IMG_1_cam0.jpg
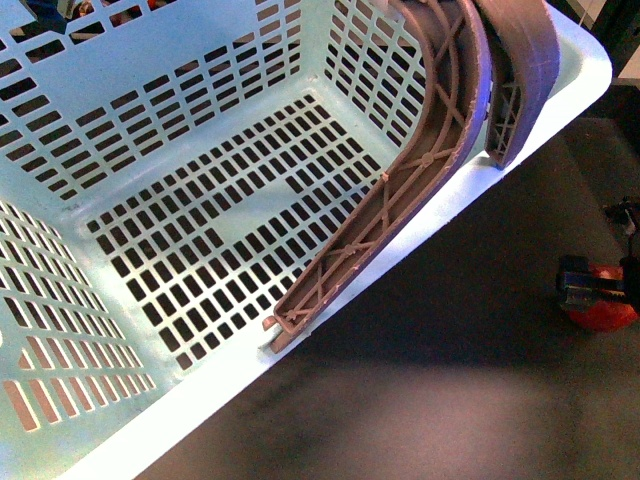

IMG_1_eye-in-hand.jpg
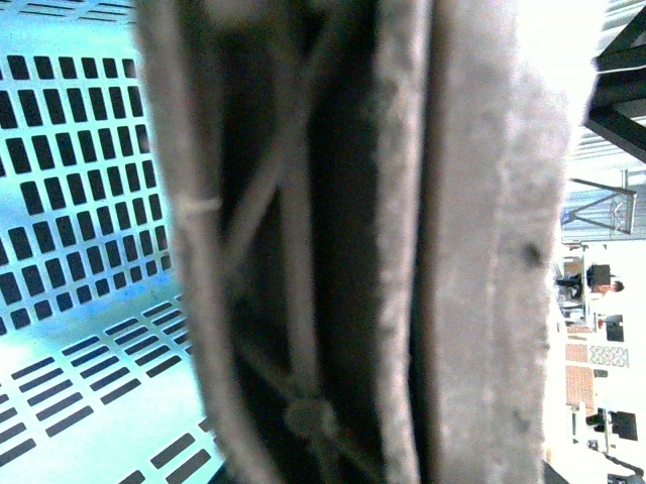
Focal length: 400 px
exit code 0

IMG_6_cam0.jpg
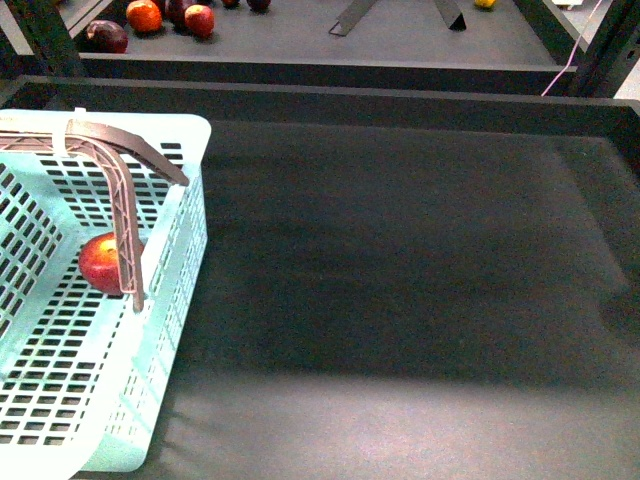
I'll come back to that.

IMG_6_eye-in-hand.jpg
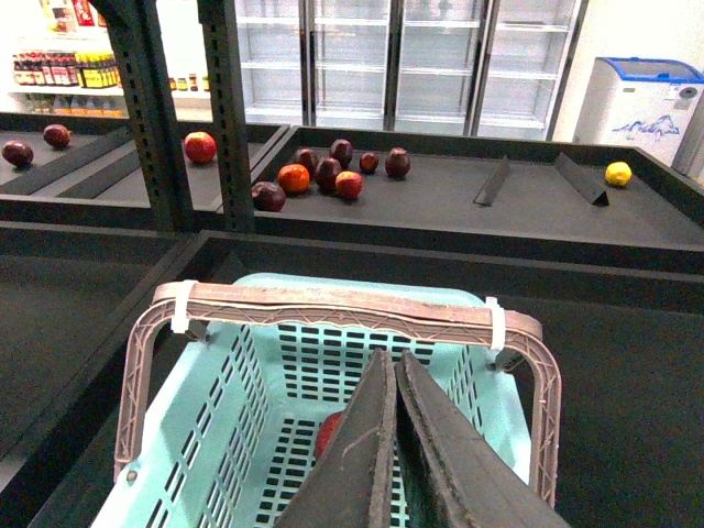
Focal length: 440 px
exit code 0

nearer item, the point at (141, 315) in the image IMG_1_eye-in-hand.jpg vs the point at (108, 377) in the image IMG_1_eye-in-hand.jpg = point at (108, 377) in the image IMG_1_eye-in-hand.jpg
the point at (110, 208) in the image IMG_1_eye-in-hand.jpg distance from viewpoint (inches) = 10.9
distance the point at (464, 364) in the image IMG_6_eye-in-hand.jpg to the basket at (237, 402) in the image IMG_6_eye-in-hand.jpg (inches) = 9.8
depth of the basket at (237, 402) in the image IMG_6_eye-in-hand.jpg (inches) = 18.5
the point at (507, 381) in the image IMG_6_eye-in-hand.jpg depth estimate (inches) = 14.8
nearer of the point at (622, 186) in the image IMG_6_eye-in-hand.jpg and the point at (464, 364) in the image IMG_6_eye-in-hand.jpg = point at (464, 364) in the image IMG_6_eye-in-hand.jpg
